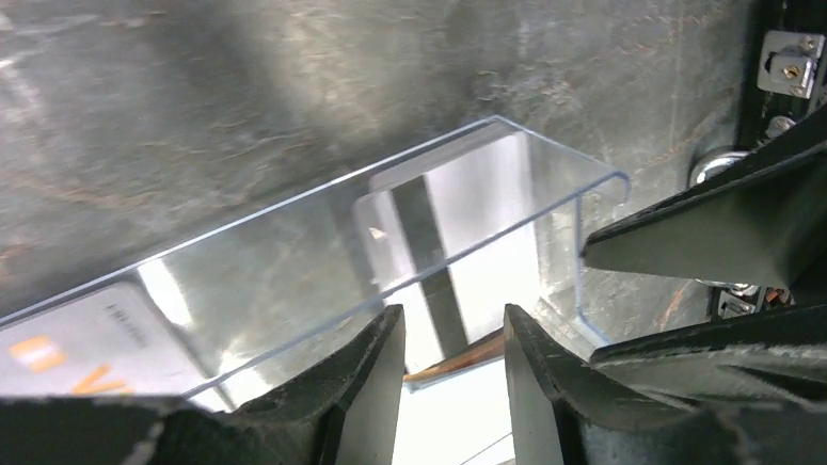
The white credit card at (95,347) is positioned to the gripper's left.
